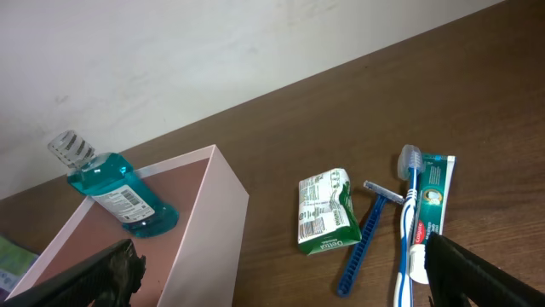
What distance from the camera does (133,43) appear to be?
0.564m

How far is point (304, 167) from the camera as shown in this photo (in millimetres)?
376

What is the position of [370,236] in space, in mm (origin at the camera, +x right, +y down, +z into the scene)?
(92, 77, 253)

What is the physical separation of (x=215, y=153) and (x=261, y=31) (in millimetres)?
339

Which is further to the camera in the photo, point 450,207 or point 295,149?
point 295,149

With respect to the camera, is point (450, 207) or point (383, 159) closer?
point (450, 207)

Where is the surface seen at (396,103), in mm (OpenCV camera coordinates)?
(185, -72, 403)

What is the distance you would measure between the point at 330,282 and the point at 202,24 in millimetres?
511

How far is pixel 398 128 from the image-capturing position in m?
0.361

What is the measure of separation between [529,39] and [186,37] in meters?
0.570

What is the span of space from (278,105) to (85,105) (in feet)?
1.504

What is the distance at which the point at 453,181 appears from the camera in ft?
0.886

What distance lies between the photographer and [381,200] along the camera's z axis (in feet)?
0.914

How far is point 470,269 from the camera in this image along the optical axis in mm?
71

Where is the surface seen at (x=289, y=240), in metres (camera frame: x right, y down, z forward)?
(0.020, 0.094, 0.294)

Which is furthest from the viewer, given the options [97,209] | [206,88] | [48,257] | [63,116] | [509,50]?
[63,116]

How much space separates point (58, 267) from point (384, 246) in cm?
34.2

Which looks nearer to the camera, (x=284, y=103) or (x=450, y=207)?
(x=450, y=207)

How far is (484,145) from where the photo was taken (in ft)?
0.944

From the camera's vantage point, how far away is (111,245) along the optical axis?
1.193ft

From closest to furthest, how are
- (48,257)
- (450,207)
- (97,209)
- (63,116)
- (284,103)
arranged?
(450,207) → (48,257) → (97,209) → (284,103) → (63,116)

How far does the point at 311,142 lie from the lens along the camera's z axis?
16.27 inches

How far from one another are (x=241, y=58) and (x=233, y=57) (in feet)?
0.053
